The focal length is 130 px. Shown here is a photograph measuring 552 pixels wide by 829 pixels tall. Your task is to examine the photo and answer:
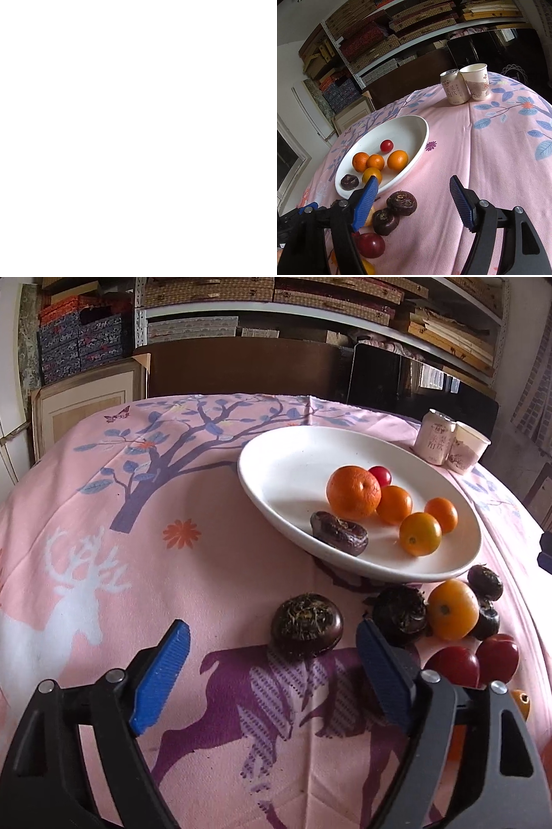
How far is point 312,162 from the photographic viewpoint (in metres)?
1.077

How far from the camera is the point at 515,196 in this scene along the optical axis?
0.105m

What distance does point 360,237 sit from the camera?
0.122 meters

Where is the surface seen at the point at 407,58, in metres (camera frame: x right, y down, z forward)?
(-0.065, -0.727, 1.039)

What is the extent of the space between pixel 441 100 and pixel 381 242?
1.294 feet

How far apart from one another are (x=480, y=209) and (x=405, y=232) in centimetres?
12.5

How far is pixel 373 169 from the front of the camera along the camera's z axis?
0.723 feet

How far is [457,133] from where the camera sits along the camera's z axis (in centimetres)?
24.6

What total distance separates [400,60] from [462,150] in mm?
1179

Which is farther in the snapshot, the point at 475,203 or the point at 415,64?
the point at 415,64

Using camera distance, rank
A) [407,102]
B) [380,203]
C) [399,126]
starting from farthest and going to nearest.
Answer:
[407,102]
[399,126]
[380,203]

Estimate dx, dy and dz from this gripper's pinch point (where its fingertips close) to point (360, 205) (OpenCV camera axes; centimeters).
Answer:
(-3.7, 0.1, -5.5)

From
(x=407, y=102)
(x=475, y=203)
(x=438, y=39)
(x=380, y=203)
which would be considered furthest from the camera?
(x=438, y=39)

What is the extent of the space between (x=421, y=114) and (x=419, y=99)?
0.426 feet

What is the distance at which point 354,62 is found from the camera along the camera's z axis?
40.50 inches

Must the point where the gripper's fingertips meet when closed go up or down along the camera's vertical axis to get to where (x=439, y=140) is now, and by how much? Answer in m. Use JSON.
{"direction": "up", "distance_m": 0.037}

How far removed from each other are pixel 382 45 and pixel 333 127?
1153 mm

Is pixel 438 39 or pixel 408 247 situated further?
pixel 438 39

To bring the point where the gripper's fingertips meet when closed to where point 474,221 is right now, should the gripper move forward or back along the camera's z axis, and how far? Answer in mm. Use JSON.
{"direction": "back", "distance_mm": 68}

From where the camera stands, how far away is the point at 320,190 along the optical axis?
1.090ft

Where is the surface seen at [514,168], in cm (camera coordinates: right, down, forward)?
(13.1, 3.9, 12.9)

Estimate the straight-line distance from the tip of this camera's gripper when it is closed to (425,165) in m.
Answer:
0.099

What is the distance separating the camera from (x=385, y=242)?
13.8 centimetres

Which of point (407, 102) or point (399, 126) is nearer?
point (399, 126)

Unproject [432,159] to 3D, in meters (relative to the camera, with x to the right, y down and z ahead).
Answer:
(0.032, 0.039, 0.227)

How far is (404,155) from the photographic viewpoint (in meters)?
0.220

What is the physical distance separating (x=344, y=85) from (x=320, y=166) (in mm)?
1142
